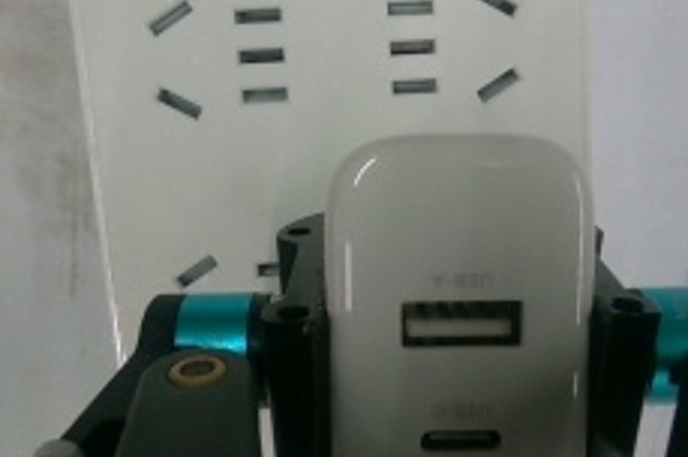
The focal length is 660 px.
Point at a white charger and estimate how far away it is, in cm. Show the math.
Location: (458, 220)
Edge pixels: (331, 353), (584, 353)
Size in pixels = 584 - 331 = 253 px
Physical size ≈ 2.6 cm
Distance = focal length × physical size / size in pixels = 660 × 2.6 / 253 = 6.8 cm
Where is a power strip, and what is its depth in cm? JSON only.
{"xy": [271, 55], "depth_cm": 10.9}
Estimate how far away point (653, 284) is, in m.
0.148
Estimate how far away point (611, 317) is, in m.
0.071
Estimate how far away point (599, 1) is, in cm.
13.8
